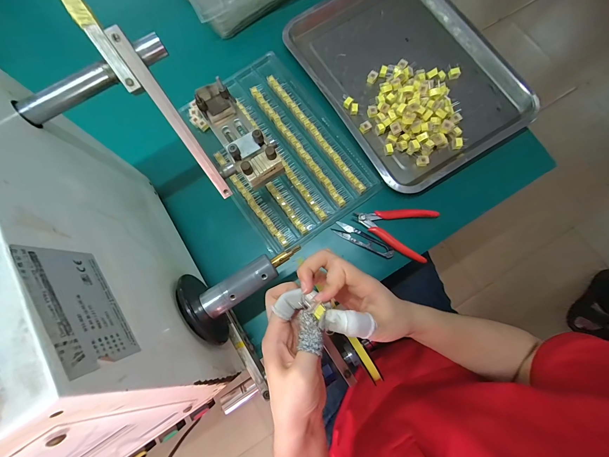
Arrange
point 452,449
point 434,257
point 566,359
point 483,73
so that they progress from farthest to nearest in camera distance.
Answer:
1. point 434,257
2. point 483,73
3. point 566,359
4. point 452,449

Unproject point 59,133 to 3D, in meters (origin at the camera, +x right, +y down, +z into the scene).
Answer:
(-0.232, -0.090, 0.264)

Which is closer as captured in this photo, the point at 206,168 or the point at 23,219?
the point at 23,219

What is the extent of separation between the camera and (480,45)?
465 mm

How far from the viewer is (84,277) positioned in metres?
0.186

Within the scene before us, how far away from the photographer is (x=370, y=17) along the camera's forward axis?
1.647ft

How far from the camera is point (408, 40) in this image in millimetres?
487

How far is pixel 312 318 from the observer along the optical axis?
241 mm

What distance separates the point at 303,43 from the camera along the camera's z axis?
496 mm

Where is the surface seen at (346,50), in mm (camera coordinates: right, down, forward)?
(75, -320, 500)

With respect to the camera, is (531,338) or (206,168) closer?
(206,168)

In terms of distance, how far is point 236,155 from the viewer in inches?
11.01

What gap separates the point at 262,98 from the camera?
47.4 centimetres

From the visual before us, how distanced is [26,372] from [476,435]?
12.56 inches

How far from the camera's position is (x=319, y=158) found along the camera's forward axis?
466 mm

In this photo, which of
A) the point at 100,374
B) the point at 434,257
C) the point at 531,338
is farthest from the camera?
the point at 434,257

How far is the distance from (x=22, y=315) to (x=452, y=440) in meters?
0.326

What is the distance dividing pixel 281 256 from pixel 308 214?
0.448ft

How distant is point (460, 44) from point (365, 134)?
0.231 meters

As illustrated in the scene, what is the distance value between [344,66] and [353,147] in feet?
0.525

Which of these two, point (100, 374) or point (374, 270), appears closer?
point (100, 374)

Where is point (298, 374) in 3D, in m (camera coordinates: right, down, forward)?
(-0.005, 0.118, 0.225)

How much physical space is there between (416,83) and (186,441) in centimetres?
135.9
